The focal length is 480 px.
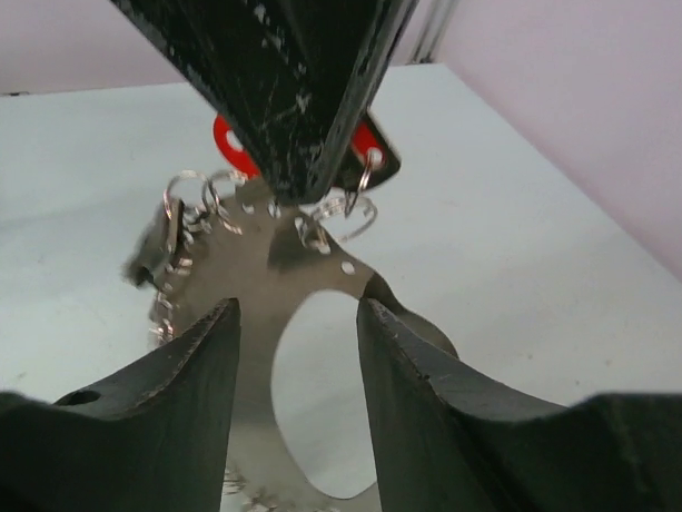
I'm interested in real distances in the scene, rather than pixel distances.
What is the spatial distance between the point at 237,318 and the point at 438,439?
80mm

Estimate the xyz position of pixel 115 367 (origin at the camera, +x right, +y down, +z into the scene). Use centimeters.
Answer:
(-17.2, 8.5, 34.9)

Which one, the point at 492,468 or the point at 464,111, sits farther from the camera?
the point at 464,111

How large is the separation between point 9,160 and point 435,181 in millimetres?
474

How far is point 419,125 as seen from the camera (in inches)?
26.87

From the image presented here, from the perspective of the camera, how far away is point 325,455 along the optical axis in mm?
354

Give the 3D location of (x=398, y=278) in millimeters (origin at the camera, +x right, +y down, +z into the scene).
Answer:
(57, 23, 487)

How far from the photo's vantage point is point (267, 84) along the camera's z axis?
0.318 feet

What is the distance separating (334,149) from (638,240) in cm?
66.0

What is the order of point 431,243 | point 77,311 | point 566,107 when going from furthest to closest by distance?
point 566,107
point 431,243
point 77,311

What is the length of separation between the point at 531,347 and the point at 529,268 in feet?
0.35

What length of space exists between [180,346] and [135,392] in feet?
0.08

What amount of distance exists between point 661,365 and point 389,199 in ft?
1.06

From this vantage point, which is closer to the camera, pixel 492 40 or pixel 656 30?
pixel 656 30

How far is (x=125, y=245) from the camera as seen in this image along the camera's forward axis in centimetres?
42.0

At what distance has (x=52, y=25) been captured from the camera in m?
0.54

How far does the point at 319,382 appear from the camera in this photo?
390 millimetres

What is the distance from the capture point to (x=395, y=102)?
0.71 metres

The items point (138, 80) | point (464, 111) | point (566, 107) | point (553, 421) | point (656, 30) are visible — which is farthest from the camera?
point (464, 111)

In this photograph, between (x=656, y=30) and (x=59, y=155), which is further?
(x=656, y=30)

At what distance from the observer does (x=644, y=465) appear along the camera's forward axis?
0.03m

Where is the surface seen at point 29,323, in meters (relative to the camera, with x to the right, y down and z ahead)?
(-0.243, 0.053, 0.351)

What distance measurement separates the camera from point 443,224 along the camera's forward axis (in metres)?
0.56
